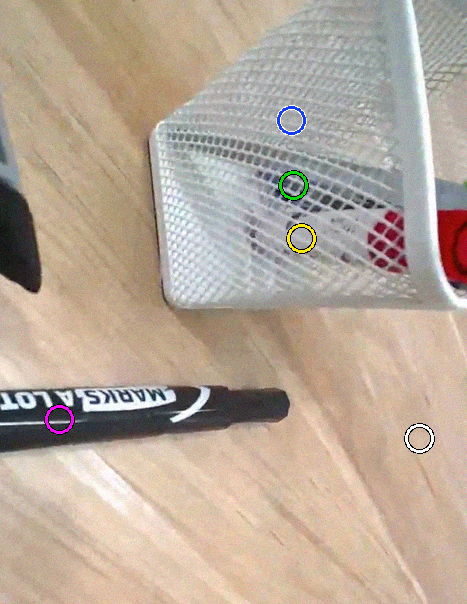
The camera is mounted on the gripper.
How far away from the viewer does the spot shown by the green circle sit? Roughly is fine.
17 centimeters
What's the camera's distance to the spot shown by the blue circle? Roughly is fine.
17 centimeters
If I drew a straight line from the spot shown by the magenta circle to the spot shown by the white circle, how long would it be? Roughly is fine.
28 centimeters
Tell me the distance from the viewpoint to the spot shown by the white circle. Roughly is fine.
37 centimeters
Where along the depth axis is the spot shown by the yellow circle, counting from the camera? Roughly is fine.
17 centimeters
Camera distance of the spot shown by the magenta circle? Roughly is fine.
16 centimeters
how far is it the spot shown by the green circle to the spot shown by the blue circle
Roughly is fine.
2 centimeters
